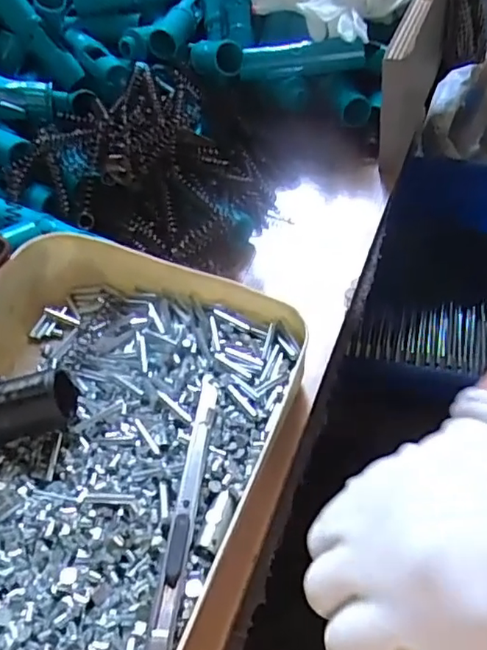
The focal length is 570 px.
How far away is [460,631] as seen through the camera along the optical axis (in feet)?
0.638

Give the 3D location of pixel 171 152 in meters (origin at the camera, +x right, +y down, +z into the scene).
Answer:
(-0.058, -0.142, 0.469)

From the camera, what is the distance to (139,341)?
0.390 meters

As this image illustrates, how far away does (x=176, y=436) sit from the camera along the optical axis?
12.79 inches

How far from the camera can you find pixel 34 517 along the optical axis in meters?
0.307

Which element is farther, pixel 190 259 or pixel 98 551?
pixel 190 259

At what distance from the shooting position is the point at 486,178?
666 mm

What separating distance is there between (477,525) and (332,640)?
7.0 centimetres

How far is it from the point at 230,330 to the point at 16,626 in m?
0.188

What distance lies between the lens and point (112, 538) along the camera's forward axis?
28.3 centimetres

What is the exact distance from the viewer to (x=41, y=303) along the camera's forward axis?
0.441 metres

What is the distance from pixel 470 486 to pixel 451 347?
1.617ft

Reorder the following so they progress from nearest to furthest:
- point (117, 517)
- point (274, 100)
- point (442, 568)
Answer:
point (442, 568) → point (117, 517) → point (274, 100)

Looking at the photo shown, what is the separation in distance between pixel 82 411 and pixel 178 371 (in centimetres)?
6.2

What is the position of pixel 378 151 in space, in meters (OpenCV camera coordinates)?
(0.125, -0.161, 0.514)

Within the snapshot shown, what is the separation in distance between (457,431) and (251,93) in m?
0.403

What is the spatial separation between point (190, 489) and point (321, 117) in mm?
380

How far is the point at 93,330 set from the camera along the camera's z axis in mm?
412

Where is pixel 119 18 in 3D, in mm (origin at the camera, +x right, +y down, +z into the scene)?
(-129, -322, 595)

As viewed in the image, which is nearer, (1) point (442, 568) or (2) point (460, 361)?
(1) point (442, 568)

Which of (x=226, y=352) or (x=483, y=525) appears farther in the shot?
(x=226, y=352)

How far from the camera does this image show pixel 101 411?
0.353 metres

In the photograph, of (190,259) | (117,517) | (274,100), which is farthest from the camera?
(274,100)
